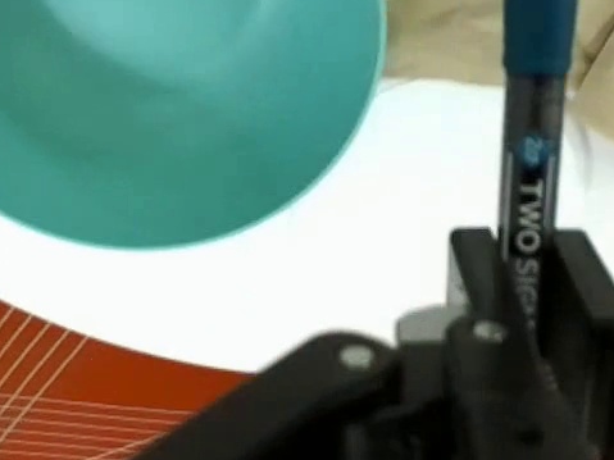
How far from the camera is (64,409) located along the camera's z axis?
0.85 m

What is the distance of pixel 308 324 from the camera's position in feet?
1.56

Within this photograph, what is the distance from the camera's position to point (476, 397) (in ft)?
0.35

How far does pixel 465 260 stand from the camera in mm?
154

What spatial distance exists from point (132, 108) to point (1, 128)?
51mm

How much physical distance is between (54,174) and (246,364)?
0.579 ft

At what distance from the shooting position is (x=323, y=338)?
0.406ft

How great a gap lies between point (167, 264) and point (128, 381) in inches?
16.55

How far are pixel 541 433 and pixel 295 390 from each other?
0.03 m

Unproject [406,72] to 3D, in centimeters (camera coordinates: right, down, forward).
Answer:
(4.2, -6.6, 39.1)

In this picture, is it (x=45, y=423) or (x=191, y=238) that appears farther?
(x=45, y=423)

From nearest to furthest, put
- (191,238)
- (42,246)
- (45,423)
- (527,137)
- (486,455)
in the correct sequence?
(486,455) → (527,137) → (191,238) → (42,246) → (45,423)

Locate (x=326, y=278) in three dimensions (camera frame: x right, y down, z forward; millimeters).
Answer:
(10, 24, 460)

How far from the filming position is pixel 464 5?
1.235 ft

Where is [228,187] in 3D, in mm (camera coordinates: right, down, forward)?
(-29, -16, 356)

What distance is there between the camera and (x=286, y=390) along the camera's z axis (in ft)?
0.37

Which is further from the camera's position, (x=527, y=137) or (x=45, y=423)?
(x=45, y=423)

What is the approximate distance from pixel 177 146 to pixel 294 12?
0.07 m

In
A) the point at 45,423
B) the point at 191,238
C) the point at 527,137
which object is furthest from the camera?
the point at 45,423

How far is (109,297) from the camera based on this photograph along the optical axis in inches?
18.00

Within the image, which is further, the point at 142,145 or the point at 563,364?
the point at 142,145

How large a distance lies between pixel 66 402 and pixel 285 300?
1.475ft

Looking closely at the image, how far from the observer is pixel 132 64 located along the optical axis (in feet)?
1.22
